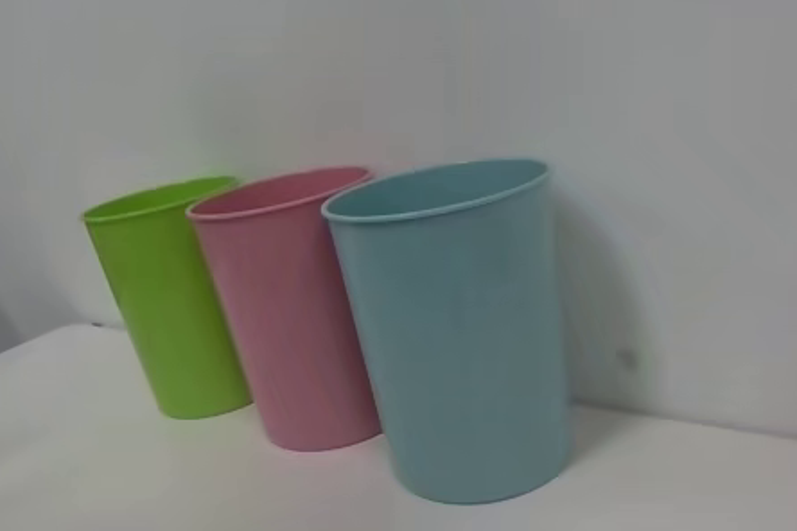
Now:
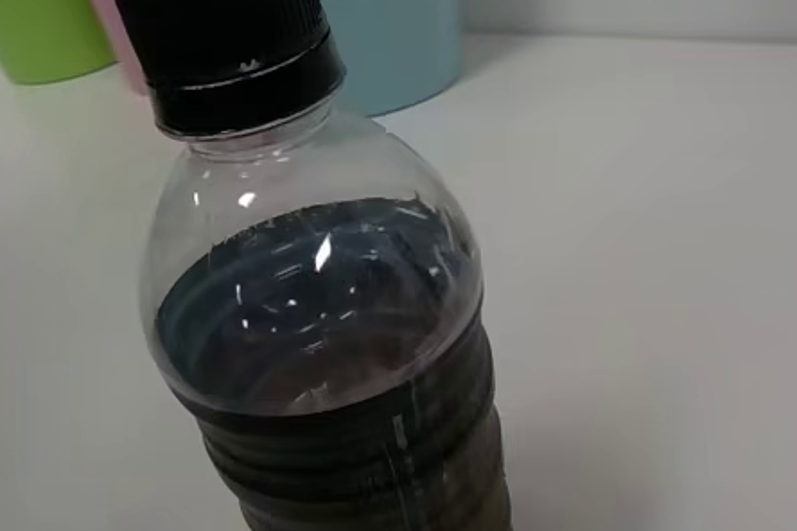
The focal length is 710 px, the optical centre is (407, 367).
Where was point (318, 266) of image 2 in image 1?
out of view
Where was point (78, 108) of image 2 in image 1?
[215, 454]
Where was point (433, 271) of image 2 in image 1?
out of view
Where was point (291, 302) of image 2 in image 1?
out of view
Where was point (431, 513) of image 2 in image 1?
out of view
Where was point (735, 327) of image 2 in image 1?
out of view
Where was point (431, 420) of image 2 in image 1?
out of view
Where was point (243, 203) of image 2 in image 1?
out of view
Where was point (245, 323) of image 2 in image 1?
out of view
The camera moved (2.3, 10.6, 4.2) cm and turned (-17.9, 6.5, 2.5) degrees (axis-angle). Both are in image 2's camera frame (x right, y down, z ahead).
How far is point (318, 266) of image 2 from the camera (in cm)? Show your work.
Match in image 1: out of view, so can't triangulate
Depth by eye ~ 11.8 cm
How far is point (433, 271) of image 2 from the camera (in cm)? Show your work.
Match in image 1: out of view, so can't triangulate
Depth by eye ~ 12.5 cm
